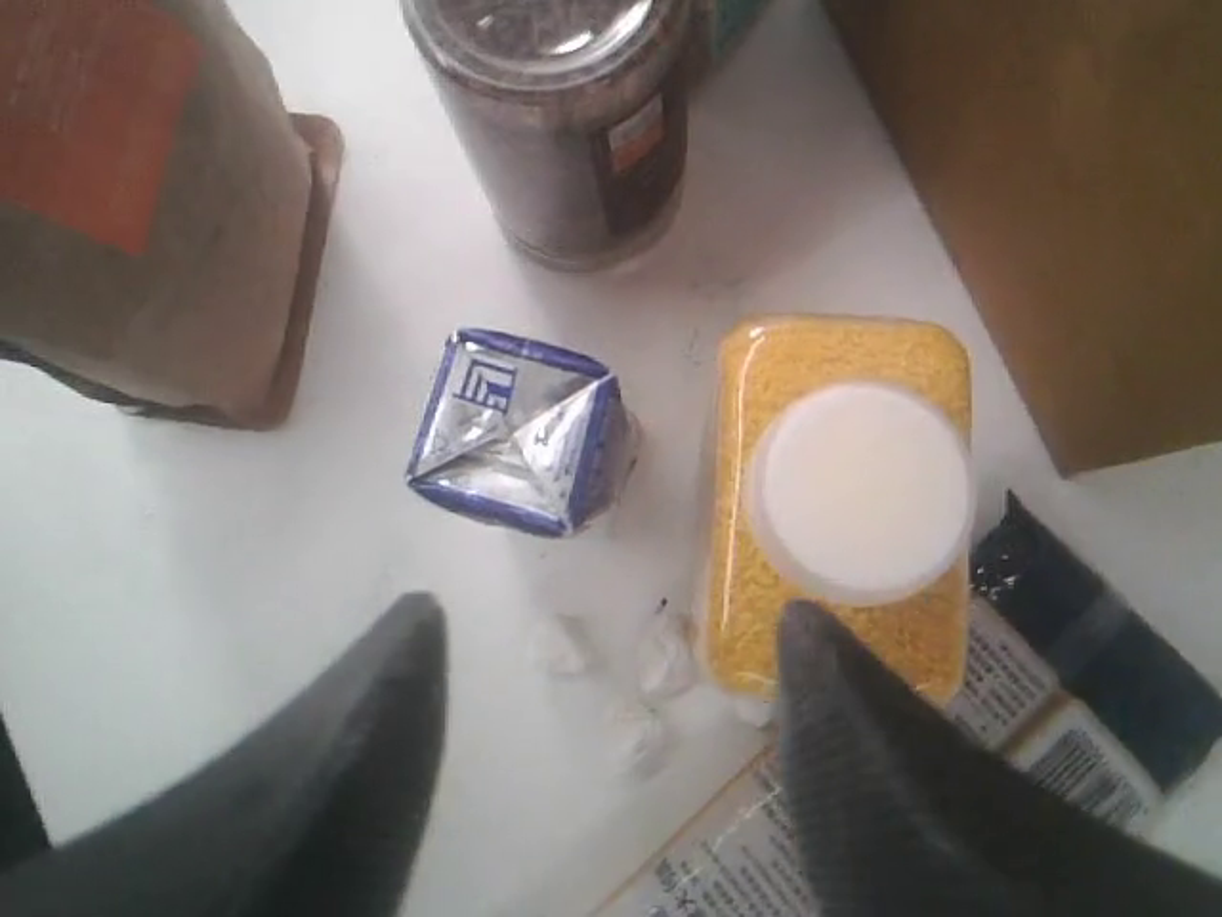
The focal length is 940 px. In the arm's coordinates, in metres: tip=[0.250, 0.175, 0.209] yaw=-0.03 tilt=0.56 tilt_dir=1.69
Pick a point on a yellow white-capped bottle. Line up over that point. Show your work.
Yellow white-capped bottle: pixel (841, 509)
Where the gripper would land: (647, 628)
Error right in the picture ≈ 0.037 m
Error up in the picture ≈ 0.025 m
Picture right, in the arm's axes = (cos(yaw), sin(yaw)) = (cos(-0.03), sin(-0.03)) = (1.000, -0.030)
Picture up, in the arm's axes = (-sin(yaw), cos(yaw)) = (0.030, 1.000)
Move = error right * picture right + error up * picture up = 0.037 * (1.000, -0.030) + 0.025 * (0.030, 1.000) = (0.038, 0.024) m
Target = tip + move = (0.250, 0.175) + (0.038, 0.024) = (0.288, 0.199) m
Distance to move = sqrt(0.038^2 + 0.024^2) = 0.045 m
Lined up before the move (within 0.02 m)? 0.045 >= 0.02, so no
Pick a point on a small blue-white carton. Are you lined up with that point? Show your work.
Small blue-white carton: pixel (514, 430)
Where the gripper would land: (647, 628)
Error right in the picture ≈ -0.030 m
Error up in the picture ≈ 0.049 m
Picture right, in the arm's axes = (cos(yaw), sin(yaw)) = (cos(-0.03), sin(-0.03)) = (1.000, -0.030)
Picture up, in the arm's axes = (-sin(yaw), cos(yaw)) = (0.030, 1.000)
Move = error right * picture right + error up * picture up = -0.030 * (1.000, -0.030) + 0.049 * (0.030, 1.000) = (-0.029, 0.050) m
Target = tip + move = (0.250, 0.175) + (-0.029, 0.050) = (0.221, 0.225) m
Distance to move = sqrt((-0.029)^2 + 0.050^2) = 0.058 m
Lined up (within 0.02 m)? 0.058 >= 0.02, so no
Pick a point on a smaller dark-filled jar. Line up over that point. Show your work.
Smaller dark-filled jar: pixel (552, 117)
Where the gripper would land: (647, 628)
Error right in the picture ≈ -0.022 m
Error up in the picture ≈ 0.126 m
Picture right, in the arm's axes = (cos(yaw), sin(yaw)) = (cos(-0.03), sin(-0.03)) = (1.000, -0.030)
Picture up, in the arm's axes = (-sin(yaw), cos(yaw)) = (0.030, 1.000)
Move = error right * picture right + error up * picture up = -0.022 * (1.000, -0.030) + 0.126 * (0.030, 1.000) = (-0.018, 0.127) m
Target = tip + move = (0.250, 0.175) + (-0.018, 0.127) = (0.232, 0.302) m
Distance to move = sqrt((-0.018)^2 + 0.127^2) = 0.128 m
Lined up before the move (within 0.02 m)? 0.128 >= 0.02, so no
